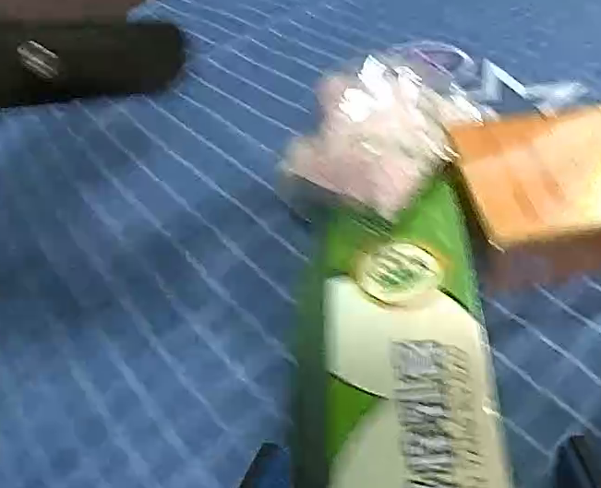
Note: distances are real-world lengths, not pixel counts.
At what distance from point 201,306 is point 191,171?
6.7cm

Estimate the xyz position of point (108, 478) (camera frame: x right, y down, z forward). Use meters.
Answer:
(-0.053, 0.059, 0.135)

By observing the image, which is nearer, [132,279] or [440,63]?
[132,279]

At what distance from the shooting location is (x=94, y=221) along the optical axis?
0.679 ft

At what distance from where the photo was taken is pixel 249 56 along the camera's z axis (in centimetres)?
27.3

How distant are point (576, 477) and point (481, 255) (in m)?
0.068

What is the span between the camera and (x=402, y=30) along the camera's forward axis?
266 mm

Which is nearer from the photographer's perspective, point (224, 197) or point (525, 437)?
point (525, 437)

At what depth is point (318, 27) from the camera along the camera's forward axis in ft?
0.930

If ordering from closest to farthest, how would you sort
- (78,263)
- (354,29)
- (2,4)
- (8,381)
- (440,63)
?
1. (8,381)
2. (78,263)
3. (440,63)
4. (354,29)
5. (2,4)

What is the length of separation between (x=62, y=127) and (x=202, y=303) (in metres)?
0.156

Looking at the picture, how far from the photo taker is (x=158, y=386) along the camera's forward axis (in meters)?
0.151

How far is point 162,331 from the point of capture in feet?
0.538

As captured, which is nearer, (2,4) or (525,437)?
(525,437)

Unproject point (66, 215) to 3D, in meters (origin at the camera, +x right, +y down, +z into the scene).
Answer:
(-0.095, -0.014, 0.215)

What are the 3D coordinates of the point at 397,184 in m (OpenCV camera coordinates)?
(0.025, -0.016, 0.145)

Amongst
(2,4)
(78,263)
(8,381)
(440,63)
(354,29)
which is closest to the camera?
(8,381)

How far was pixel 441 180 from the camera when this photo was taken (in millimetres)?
153

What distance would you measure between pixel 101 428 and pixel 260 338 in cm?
5.3

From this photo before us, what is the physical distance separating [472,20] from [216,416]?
0.229m

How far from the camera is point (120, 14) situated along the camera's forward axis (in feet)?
1.721

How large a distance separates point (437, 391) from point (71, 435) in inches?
4.11

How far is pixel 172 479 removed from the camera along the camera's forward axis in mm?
132
